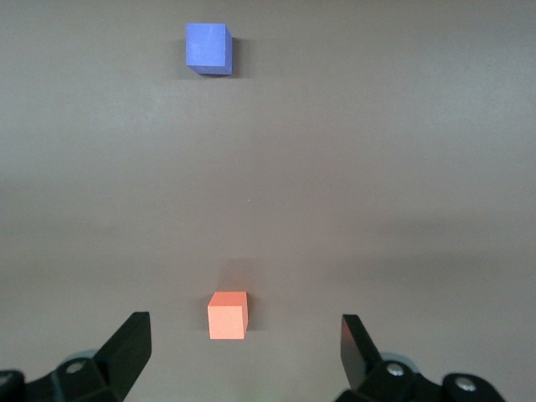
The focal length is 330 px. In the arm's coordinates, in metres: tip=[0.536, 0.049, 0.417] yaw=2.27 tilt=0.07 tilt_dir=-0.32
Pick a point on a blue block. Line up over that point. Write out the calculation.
Blue block: pixel (209, 41)
Spot straight below the gripper: (275, 199)
Gap right in the picture ≈ -0.095 m
Gap up in the picture ≈ 0.249 m
Picture right, in the arm's axes = (cos(yaw), sin(yaw)) = (cos(2.27), sin(2.27)) = (-0.644, 0.765)
Picture up, in the arm's axes = (-sin(yaw), cos(yaw)) = (-0.765, -0.644)
Move = gap right × picture right + gap up × picture up = -0.095 × (-0.644, 0.765) + 0.249 × (-0.765, -0.644) = (-0.129, -0.233) m
Goal = tip + move = (0.536, 0.049) + (-0.129, -0.233) = (0.407, -0.184) m
Length of the move = √((-0.129)² + (-0.233)²) = 0.266 m
Lined up before moving (within 0.02 m)? 0.266 ≥ 0.02, so no
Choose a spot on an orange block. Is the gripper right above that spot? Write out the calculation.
Orange block: pixel (228, 306)
Spot straight below the gripper: (275, 199)
Gap right in the picture ≈ -0.082 m
Gap up in the picture ≈ -0.178 m
Picture right, in the arm's axes = (cos(yaw), sin(yaw)) = (cos(2.27), sin(2.27)) = (-0.644, 0.765)
Picture up, in the arm's axes = (-sin(yaw), cos(yaw)) = (-0.765, -0.644)
Move = gap right × picture right + gap up × picture up = -0.082 × (-0.644, 0.765) + (-0.178) × (-0.765, -0.644) = (0.189, 0.052) m
Goal = tip + move = (0.536, 0.049) + (0.189, 0.052) = (0.725, 0.101) m
Length of the move = √(0.189² + 0.052²) = 0.196 m
Lined up (within 0.02 m)? 0.196 ≥ 0.02, so no
